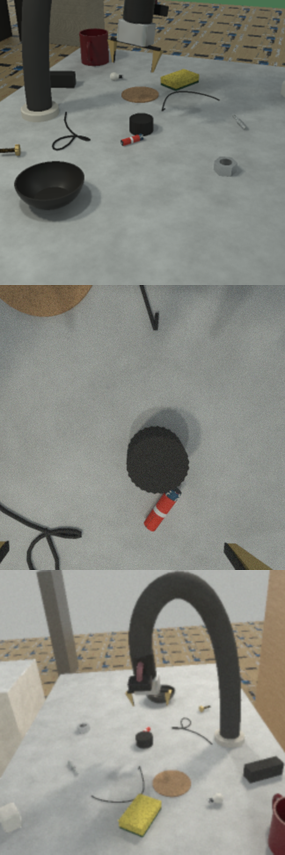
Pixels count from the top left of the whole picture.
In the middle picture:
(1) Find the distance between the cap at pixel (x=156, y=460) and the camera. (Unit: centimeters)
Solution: About 22.0 cm.
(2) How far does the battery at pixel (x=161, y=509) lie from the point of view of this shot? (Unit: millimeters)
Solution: About 254 mm.
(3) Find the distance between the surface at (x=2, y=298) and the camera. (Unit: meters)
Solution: About 0.205 m.
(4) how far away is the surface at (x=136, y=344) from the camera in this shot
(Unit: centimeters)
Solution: About 22.4 cm.
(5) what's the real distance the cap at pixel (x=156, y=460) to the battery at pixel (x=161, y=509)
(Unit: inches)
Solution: About 2.5 in.
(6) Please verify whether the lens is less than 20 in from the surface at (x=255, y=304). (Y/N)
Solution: Y.
